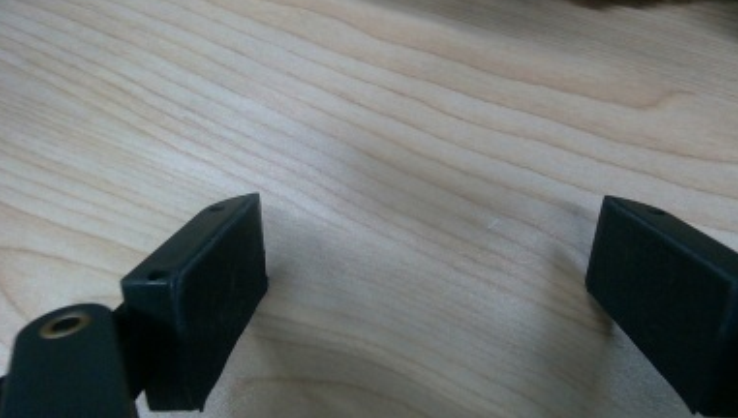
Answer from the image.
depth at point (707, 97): 12.4 centimeters.
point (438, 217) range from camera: 11.1 centimeters.
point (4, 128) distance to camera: 13.0 centimeters.
